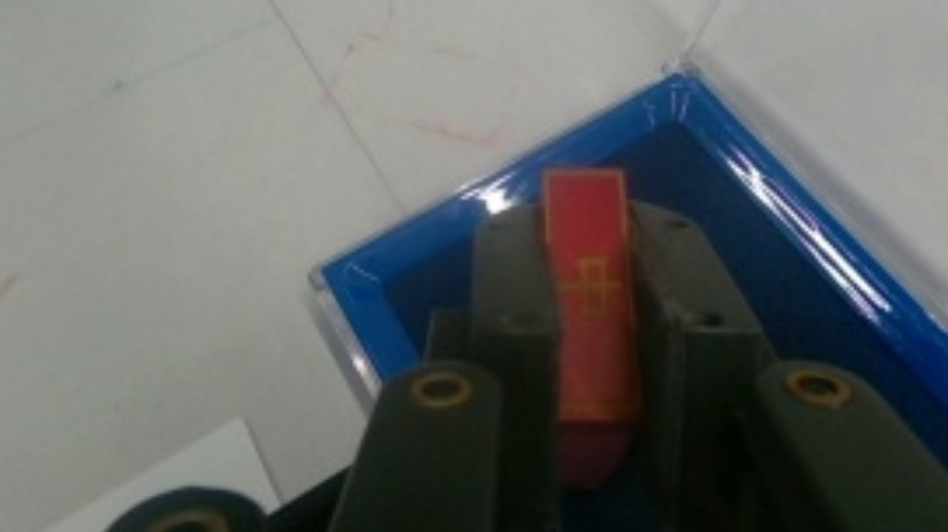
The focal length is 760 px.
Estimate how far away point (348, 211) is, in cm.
16.2
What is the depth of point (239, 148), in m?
0.17
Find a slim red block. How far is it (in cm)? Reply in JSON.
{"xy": [589, 316], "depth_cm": 9.2}
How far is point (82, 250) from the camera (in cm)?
16.1
